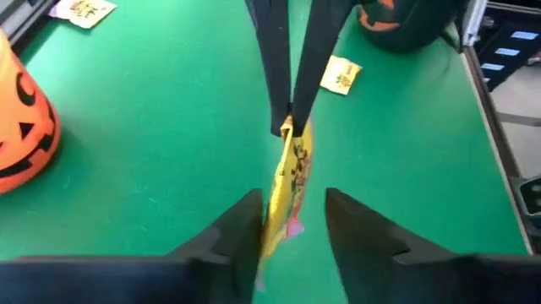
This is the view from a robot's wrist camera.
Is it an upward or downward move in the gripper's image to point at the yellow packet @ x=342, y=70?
up
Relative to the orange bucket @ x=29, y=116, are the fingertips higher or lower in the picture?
lower
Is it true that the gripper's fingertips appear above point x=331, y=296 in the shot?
yes
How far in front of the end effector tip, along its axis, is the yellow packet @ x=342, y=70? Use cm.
36
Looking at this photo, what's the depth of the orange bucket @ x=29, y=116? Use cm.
27
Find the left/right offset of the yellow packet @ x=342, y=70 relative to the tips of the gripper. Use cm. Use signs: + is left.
-10
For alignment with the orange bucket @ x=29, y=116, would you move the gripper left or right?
left
